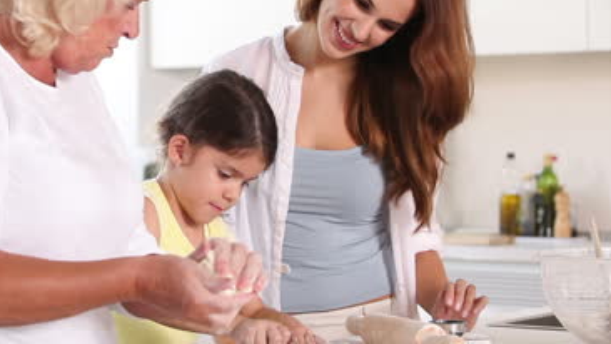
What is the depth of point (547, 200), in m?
4.164
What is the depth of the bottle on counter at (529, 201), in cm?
421.9
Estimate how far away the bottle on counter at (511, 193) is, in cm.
423.8
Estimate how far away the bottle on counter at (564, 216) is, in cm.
409.8
